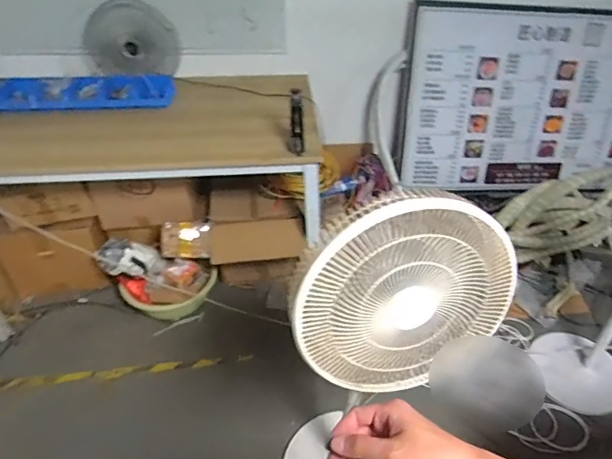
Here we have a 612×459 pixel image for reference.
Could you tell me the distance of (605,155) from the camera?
2.41 metres

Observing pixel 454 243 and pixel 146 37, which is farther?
pixel 146 37

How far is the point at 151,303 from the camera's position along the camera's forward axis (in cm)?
197.2

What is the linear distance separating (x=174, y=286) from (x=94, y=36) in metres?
1.18

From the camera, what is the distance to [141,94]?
2001 millimetres

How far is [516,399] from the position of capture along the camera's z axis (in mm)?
1674

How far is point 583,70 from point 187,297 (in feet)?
6.86

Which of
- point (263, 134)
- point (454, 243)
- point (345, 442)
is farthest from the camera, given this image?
point (263, 134)

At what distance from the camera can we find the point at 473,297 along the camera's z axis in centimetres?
80.4

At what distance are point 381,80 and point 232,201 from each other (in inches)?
36.37

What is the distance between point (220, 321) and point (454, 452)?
5.500ft

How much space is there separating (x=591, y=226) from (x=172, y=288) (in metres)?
1.98

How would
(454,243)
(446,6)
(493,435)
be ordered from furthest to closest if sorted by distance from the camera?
(446,6), (493,435), (454,243)

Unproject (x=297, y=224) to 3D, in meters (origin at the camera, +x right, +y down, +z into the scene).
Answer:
(-0.034, -0.019, 2.007)

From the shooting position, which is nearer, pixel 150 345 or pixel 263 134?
pixel 263 134

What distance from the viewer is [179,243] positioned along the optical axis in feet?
6.23

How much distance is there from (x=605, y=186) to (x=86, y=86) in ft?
8.14

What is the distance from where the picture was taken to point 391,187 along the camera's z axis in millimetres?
2358

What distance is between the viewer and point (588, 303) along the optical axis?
6.694ft

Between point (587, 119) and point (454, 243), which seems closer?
point (454, 243)

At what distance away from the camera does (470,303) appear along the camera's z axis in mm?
808

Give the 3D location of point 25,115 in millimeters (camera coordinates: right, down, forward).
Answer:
(-1106, -451, 1989)

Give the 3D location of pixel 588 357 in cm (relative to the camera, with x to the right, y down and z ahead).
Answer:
(110.8, 50.3, 175.8)
